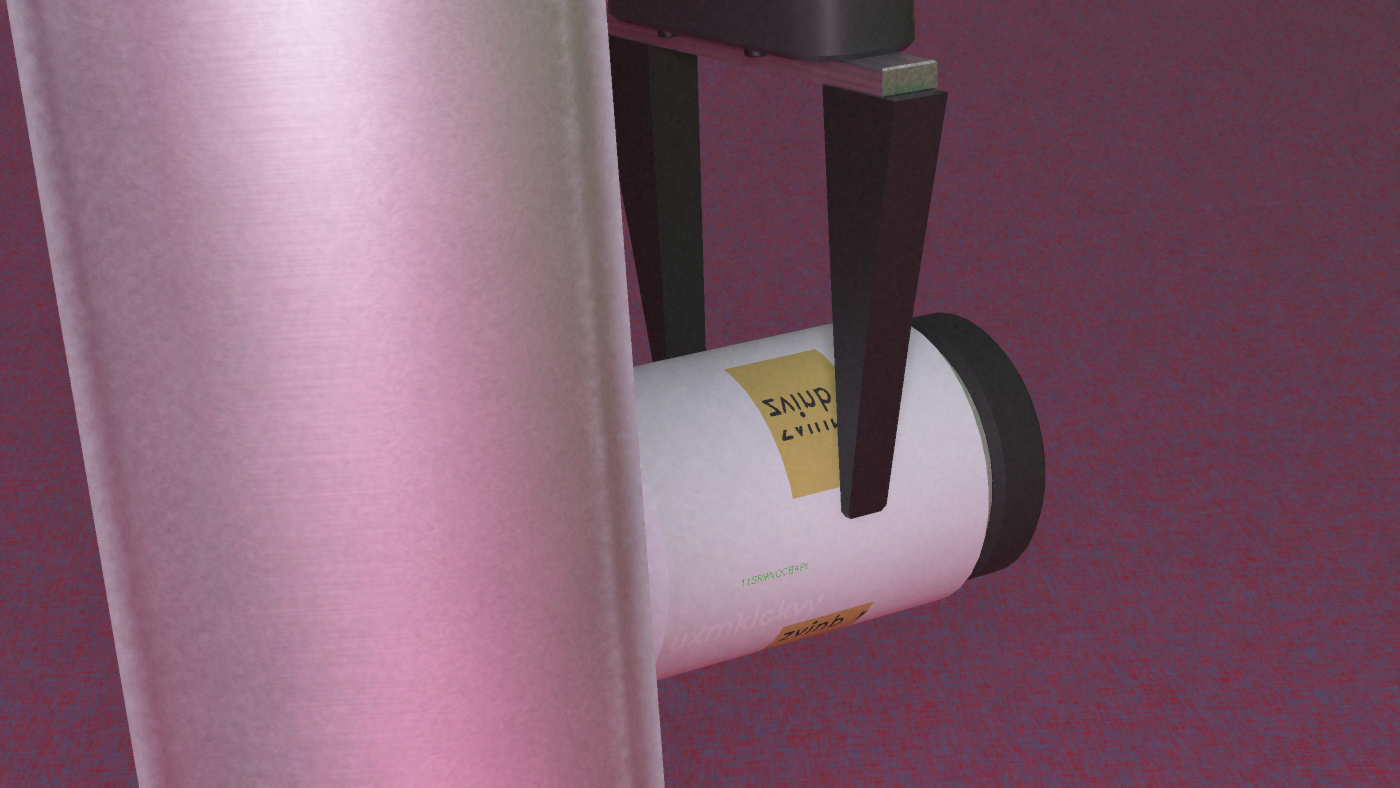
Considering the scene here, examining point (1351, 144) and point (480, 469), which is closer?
point (480, 469)

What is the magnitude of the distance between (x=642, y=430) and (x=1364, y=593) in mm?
935

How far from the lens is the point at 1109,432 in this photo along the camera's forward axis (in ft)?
5.696

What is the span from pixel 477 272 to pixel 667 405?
347 millimetres

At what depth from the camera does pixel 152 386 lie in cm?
26.2

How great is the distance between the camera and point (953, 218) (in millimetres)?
2297

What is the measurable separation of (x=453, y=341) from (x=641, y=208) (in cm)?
39.8

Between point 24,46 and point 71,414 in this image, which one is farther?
point 71,414

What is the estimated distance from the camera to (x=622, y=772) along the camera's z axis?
0.292 m

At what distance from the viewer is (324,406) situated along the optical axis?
0.259 metres

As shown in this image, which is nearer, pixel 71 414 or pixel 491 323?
pixel 491 323

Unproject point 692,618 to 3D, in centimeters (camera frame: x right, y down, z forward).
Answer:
(-0.2, 4.7, 59.8)

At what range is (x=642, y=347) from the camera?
1960 millimetres

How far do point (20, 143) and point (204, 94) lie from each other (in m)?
2.578

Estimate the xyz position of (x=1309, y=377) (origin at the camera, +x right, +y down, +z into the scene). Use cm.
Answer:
(38.9, -1.1, 183.3)

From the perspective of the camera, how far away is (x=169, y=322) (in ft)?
0.847

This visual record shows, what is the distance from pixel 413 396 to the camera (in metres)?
0.260
